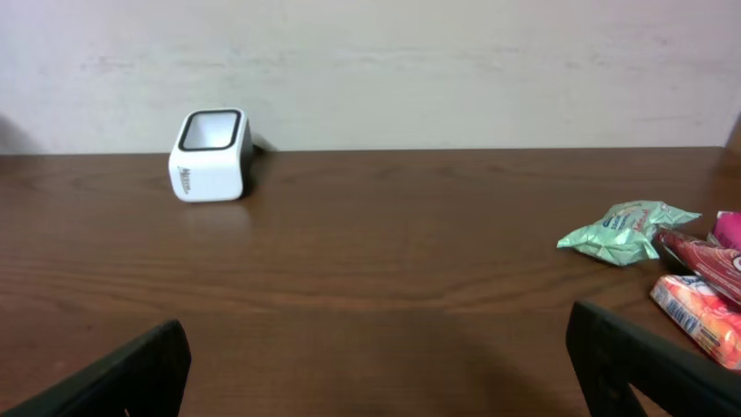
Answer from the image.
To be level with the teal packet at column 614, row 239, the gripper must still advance 23.3 cm.
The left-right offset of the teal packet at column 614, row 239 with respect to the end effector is 22.8 cm right.
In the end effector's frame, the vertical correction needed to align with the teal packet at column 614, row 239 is 10.0 cm down.
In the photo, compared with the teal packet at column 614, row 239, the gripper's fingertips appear lower.
